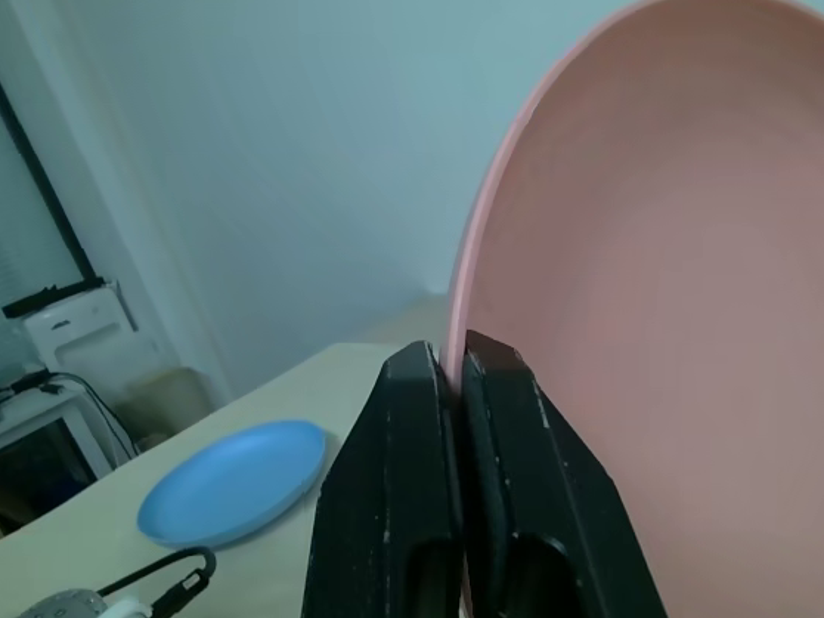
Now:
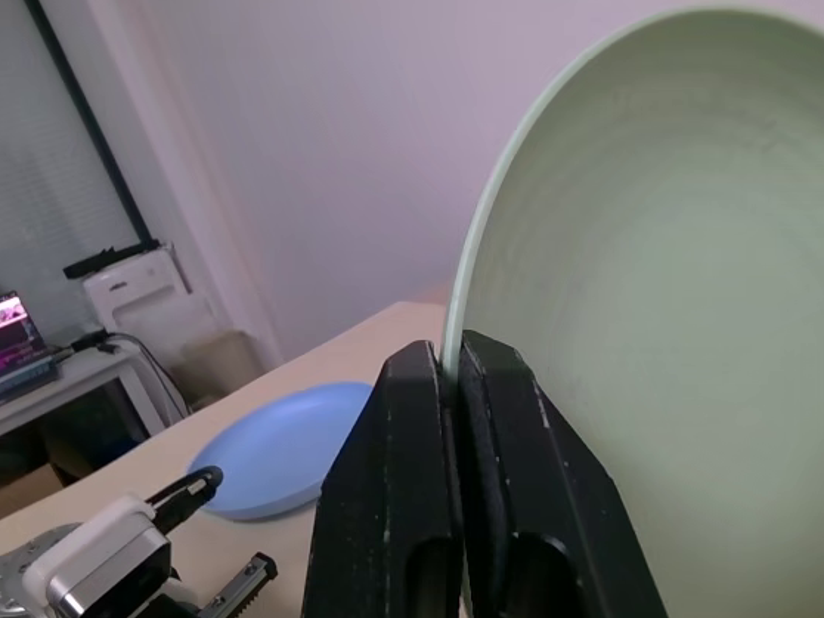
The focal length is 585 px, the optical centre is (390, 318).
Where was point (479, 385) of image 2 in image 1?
on the gripper
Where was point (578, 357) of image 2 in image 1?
hidden
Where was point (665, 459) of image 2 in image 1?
hidden
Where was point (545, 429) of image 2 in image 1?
on the gripper
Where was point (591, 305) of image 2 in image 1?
hidden
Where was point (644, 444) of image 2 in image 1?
hidden
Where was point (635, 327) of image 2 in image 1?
hidden
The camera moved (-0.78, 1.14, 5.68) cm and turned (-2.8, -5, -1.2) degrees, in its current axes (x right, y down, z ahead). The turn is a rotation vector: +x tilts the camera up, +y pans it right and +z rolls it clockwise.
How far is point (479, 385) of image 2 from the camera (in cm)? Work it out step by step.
Same point in image 1: it moves with the camera, so can't triangulate
Estimated depth ≈ 7.7 cm
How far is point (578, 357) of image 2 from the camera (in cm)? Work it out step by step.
Same point in image 1: hidden, so can't triangulate
Estimated depth ≈ 12.2 cm
